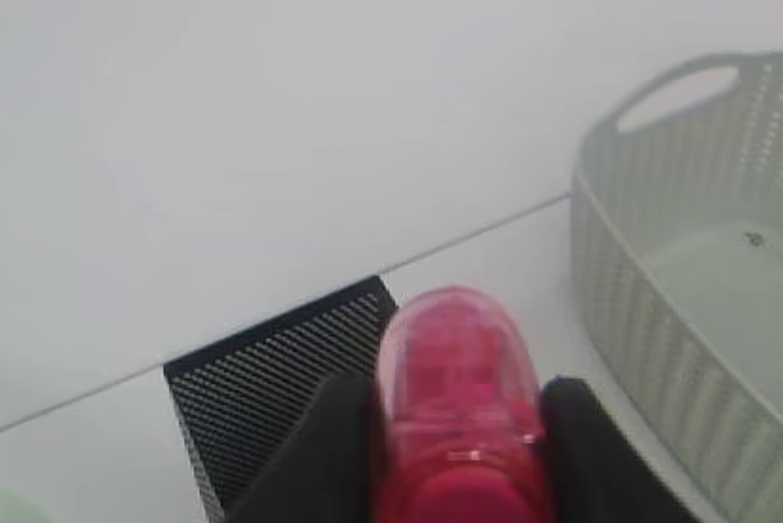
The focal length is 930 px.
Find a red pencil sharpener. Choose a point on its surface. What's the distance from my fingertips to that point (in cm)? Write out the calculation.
Where the fingertips would meet: pixel (457, 446), depth ≈ 12.0 cm
Red pencil sharpener: pixel (464, 518), depth ≈ 9.4 cm
Ahead = object depth - fingertip depth = 9.4 - 12.0 = -2.6 cm
Right of the fingertips ≈ 0.0 cm
Down from the fingertips ≈ 0.0 cm
Distance = √(ahead² + right² + down²) = √((-2.6)² + 0.0² + 0.0²) = 2.6 cm
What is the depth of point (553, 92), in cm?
52.8
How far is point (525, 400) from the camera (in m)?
0.106
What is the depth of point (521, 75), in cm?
53.7
